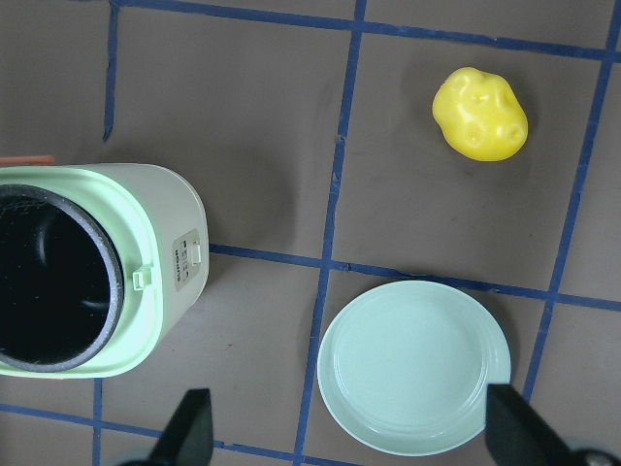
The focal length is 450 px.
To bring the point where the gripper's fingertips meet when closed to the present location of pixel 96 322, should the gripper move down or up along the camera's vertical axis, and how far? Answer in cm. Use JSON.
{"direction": "down", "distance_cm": 2.4}

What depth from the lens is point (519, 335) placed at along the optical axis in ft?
1.571

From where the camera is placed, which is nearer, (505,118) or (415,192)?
(505,118)

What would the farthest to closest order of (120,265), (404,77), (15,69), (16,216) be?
(15,69), (404,77), (16,216), (120,265)

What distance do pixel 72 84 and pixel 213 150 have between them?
0.534 feet

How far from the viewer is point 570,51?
0.421m

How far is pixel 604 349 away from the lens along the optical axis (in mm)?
474

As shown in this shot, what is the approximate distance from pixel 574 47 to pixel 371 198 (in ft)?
0.778

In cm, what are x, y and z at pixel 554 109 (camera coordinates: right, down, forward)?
(23.0, -11.7, 43.2)

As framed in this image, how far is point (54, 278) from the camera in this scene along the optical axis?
1.402 feet

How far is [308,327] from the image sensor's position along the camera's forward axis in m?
0.497

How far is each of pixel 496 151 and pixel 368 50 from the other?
0.156 m

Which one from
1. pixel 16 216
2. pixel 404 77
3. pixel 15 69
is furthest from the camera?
pixel 15 69

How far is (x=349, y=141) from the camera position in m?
0.454

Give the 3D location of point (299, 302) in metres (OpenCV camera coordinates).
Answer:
(-0.019, 0.079, 0.492)

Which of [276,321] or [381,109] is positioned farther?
[276,321]

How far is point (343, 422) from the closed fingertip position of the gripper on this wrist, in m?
0.365

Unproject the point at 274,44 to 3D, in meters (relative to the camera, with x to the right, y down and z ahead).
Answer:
(-0.042, -0.183, 0.442)

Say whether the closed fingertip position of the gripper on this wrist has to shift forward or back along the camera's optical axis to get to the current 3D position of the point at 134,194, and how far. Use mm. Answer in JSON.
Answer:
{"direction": "forward", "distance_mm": 167}

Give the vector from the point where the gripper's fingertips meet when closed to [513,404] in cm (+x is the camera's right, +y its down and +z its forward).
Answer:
(4.7, -0.9, -3.0)

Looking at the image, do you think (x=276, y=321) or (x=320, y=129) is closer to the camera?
(x=320, y=129)

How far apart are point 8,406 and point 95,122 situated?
368mm

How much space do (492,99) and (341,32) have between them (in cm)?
15.7

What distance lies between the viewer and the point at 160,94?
461 millimetres

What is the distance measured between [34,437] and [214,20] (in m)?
0.538

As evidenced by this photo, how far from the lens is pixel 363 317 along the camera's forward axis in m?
0.476

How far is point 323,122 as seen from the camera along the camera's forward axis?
453 millimetres
